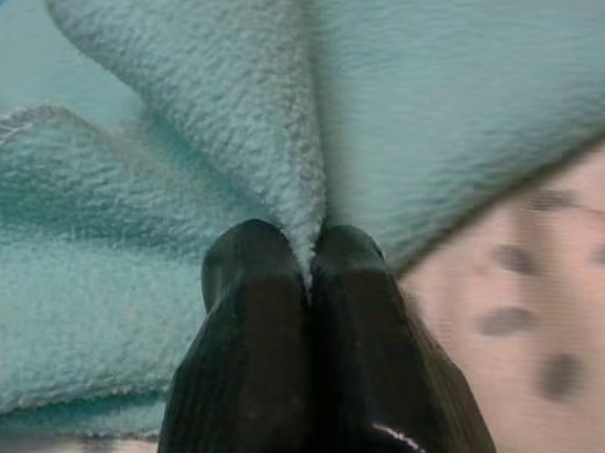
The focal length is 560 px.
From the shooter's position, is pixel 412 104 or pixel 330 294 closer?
pixel 330 294

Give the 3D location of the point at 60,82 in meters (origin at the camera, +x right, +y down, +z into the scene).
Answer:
(-0.069, -0.041, 0.155)

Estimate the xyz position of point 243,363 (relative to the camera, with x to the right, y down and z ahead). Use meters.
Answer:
(-0.006, 0.015, 0.061)

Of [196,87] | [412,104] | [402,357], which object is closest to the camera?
[402,357]

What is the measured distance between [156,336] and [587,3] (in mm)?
106

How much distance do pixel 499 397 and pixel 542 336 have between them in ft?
0.04

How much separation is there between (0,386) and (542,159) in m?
0.10

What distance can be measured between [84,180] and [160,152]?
16 mm

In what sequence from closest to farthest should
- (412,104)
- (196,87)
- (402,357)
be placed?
(402,357)
(196,87)
(412,104)

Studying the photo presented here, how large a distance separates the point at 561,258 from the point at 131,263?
7.4 cm

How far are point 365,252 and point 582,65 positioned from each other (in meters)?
0.06

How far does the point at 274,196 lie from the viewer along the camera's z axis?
8.9cm

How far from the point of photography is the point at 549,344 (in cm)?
9.2

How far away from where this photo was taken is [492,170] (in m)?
0.11

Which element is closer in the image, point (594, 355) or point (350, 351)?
point (350, 351)

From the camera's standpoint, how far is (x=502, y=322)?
9.5 cm

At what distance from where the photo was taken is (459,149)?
10.6cm

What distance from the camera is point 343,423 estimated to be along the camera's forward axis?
0.205ft

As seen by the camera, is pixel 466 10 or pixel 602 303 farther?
pixel 466 10

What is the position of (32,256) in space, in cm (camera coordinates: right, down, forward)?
(-5.0, 0.6, 10.1)

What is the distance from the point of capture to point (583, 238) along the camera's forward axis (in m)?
0.10

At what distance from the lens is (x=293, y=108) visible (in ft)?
0.31

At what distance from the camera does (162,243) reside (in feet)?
0.32
